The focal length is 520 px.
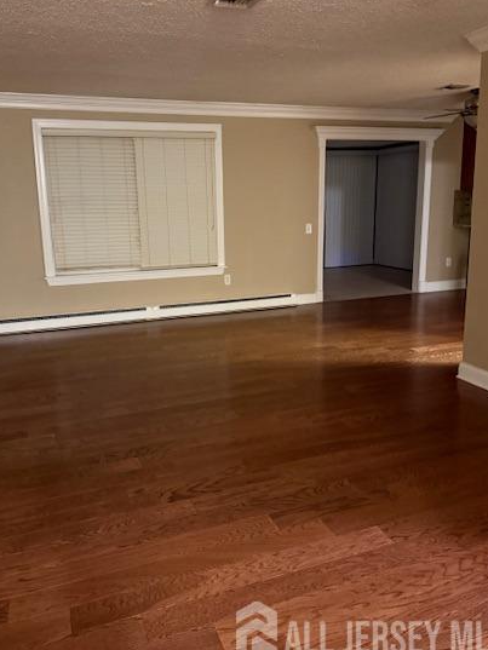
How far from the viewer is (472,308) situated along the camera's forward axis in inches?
150

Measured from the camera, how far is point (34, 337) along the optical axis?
17.7 feet

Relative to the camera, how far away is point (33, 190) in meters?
5.30

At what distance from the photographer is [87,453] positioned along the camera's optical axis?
2983mm

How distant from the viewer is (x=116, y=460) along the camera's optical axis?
290 centimetres

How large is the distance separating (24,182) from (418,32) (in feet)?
12.9

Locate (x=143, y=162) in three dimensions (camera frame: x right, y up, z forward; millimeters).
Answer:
(-1104, 1785, 5643)

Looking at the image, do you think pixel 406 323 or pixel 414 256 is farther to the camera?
pixel 414 256

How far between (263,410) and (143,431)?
0.81 m

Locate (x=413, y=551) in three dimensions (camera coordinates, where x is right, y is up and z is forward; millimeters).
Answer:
(679, -904, 2123)

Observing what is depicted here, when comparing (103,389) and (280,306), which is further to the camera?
(280,306)

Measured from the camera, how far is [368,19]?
2.95 m

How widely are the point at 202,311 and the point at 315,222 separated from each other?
6.04 feet

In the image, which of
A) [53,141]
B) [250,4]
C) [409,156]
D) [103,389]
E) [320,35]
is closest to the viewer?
[250,4]

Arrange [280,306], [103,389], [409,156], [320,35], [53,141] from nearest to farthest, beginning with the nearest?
[320,35], [103,389], [53,141], [280,306], [409,156]

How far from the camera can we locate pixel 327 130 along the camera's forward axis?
6271 millimetres

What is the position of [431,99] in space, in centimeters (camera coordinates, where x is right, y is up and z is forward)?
(209, 251, 567)

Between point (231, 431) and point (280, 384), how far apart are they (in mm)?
871

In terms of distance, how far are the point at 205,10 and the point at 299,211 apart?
3.82m

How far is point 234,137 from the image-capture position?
5.95m

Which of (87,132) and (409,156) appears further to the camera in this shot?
(409,156)

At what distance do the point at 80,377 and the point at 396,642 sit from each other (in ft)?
10.4

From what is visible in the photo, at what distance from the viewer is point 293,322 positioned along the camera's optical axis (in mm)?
5851
